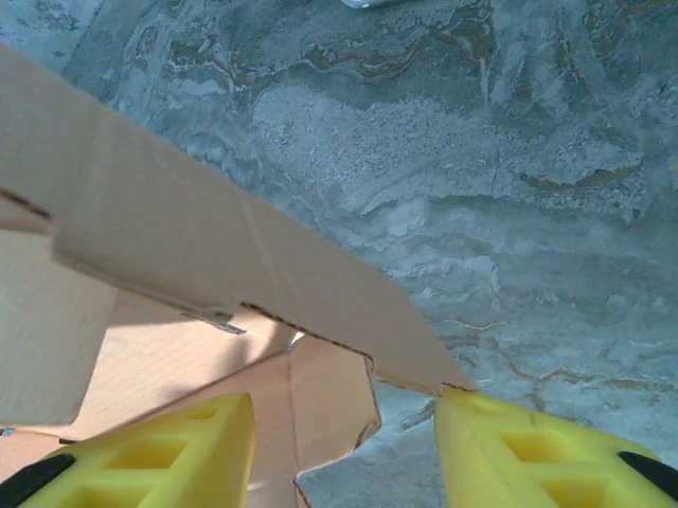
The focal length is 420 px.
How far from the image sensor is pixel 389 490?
0.196 m

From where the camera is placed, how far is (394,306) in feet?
0.363

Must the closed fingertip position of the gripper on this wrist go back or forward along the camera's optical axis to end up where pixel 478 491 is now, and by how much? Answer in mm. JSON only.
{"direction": "back", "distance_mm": 26}

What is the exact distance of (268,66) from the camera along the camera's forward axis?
27.8 cm

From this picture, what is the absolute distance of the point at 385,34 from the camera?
21.6 cm

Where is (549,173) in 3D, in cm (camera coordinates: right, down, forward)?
(8.1, -3.2, 16.0)

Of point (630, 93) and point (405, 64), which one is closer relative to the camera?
point (630, 93)

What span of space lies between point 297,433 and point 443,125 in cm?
14.6

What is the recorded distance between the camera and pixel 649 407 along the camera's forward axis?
13.5cm

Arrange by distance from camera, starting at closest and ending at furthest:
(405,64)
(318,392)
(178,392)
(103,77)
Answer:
(318,392), (178,392), (405,64), (103,77)

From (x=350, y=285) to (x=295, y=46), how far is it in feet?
0.718

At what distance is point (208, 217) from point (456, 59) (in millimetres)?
162

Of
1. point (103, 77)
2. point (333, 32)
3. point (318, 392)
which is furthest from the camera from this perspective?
point (103, 77)

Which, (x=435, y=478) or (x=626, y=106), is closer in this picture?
(x=626, y=106)

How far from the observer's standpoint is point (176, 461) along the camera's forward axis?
6.3 cm

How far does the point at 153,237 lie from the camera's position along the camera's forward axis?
2.34 inches

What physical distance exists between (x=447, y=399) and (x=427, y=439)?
11.5 cm

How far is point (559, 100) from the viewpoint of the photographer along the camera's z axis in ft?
0.521

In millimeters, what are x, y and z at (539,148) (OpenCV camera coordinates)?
(79, -42, 163)

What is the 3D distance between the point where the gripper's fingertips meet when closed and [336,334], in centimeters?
2.5

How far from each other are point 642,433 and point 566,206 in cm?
8.1

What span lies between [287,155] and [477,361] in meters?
0.165

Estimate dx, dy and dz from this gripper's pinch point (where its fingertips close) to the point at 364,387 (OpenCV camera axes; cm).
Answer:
(0.5, -0.4, 0.5)

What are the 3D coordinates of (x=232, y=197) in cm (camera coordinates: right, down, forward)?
(-2.2, -1.1, 8.3)

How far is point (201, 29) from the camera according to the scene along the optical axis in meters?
0.340

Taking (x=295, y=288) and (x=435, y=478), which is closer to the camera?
(x=295, y=288)

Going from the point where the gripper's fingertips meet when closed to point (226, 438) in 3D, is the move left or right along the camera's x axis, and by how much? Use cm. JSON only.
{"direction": "left", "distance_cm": 2.2}
